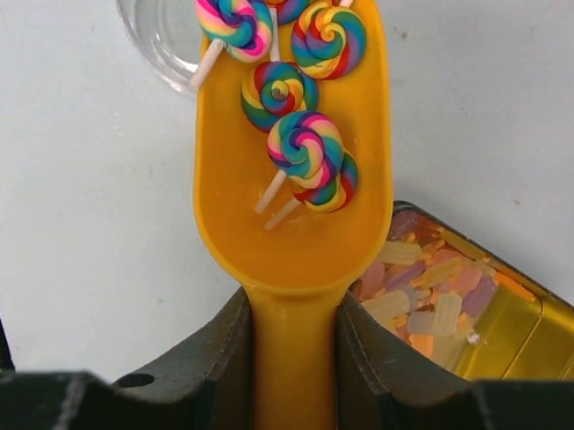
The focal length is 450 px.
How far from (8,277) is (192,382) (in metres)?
0.220

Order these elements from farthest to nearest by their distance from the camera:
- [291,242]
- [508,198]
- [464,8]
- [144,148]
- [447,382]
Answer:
[508,198], [464,8], [144,148], [291,242], [447,382]

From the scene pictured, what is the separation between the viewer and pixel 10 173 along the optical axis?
23.9 centimetres

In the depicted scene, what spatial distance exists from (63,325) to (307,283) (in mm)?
193

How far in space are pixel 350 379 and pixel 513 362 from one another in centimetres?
28.3

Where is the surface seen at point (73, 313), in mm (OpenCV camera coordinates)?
(-121, 56, 254)

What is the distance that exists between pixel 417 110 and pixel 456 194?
60mm

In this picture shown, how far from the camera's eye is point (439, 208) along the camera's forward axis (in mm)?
290

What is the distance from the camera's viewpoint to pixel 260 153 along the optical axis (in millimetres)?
155

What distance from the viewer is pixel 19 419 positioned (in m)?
0.032

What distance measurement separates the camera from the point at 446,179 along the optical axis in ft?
0.944

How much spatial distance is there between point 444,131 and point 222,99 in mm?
179

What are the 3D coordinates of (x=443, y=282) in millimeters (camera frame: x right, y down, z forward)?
(94, 41, 266)

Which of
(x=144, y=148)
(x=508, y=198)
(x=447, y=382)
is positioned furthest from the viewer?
(x=508, y=198)

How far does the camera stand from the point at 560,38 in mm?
290

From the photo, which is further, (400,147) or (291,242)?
(400,147)

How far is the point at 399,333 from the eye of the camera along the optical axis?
0.904ft

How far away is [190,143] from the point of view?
0.254m

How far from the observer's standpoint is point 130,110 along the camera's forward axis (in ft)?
0.805

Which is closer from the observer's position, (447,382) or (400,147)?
(447,382)

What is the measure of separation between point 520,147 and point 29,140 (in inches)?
11.50

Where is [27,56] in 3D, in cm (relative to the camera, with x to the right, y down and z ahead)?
(-13.0, -7.9, 23.2)

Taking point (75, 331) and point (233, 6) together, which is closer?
point (233, 6)
